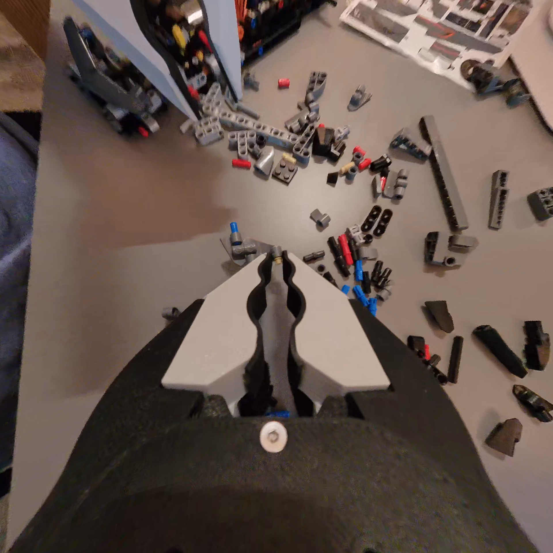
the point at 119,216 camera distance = 19 centimetres
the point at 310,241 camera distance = 18 centimetres
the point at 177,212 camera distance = 19 centimetres
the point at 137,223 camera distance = 19 centimetres
